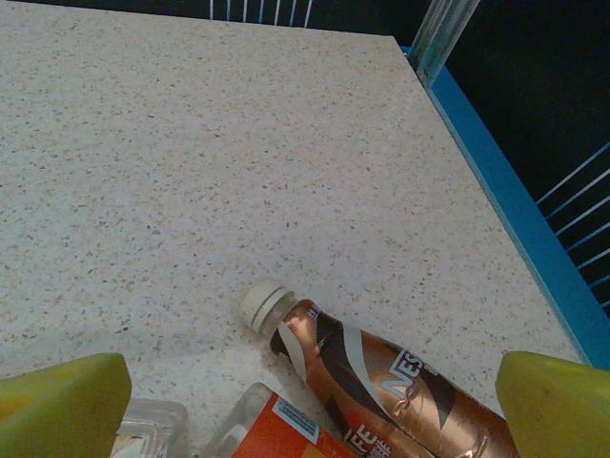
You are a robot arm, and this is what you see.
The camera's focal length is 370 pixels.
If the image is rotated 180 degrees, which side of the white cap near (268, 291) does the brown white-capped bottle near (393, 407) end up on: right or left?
left

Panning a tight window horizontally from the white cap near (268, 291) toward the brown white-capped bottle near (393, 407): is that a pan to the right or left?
right

